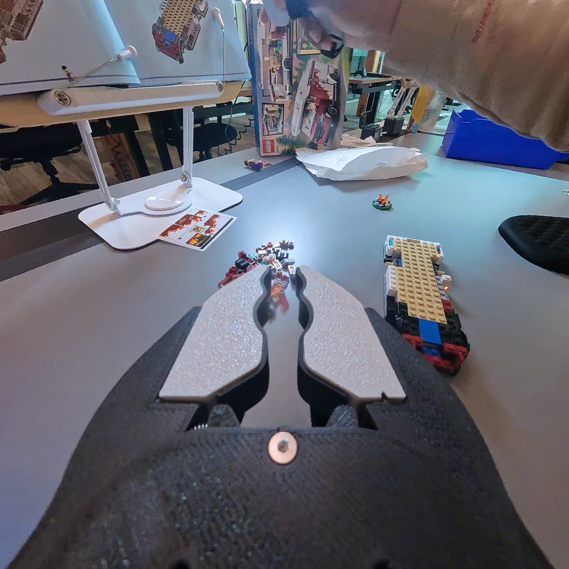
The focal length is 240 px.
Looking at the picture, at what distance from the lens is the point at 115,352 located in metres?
0.208

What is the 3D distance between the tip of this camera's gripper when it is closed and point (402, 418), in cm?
10.0

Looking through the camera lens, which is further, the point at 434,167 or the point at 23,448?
the point at 434,167

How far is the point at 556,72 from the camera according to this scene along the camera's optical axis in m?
0.239

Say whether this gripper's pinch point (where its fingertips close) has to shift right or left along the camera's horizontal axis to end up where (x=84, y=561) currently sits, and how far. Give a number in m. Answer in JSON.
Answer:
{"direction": "left", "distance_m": 0.030}

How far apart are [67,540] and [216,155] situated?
270.7 centimetres

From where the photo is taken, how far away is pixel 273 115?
22.26 inches

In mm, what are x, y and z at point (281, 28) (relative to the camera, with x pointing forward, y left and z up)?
(471, 6, 506)

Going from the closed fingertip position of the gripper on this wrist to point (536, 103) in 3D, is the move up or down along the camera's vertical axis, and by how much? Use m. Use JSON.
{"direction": "up", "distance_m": 0.187}

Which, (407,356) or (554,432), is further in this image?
(554,432)

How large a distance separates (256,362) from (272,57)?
0.655m

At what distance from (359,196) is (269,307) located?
1.049 feet

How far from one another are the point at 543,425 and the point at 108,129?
1.804 meters

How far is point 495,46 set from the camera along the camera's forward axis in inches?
9.81

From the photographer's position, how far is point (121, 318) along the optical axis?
0.236 meters

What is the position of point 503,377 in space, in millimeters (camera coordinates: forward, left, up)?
(196, -180, -77)

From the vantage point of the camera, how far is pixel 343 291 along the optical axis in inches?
4.13

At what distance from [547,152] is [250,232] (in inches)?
33.97

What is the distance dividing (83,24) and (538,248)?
54.5 centimetres

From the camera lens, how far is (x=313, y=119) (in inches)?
23.28

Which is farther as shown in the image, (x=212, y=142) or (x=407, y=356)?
(x=212, y=142)

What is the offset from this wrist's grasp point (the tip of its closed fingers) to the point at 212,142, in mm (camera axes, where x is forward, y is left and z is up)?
(1899, 612, 1205)

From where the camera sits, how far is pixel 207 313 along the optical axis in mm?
91

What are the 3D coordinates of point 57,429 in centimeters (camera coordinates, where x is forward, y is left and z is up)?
(16.5, 15.7, -10.0)

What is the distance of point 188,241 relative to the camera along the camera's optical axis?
13.15 inches

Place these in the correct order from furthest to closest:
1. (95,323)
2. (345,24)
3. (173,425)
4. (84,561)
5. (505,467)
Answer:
1. (345,24)
2. (95,323)
3. (505,467)
4. (173,425)
5. (84,561)

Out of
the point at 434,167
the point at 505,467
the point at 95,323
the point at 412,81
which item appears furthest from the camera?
the point at 412,81
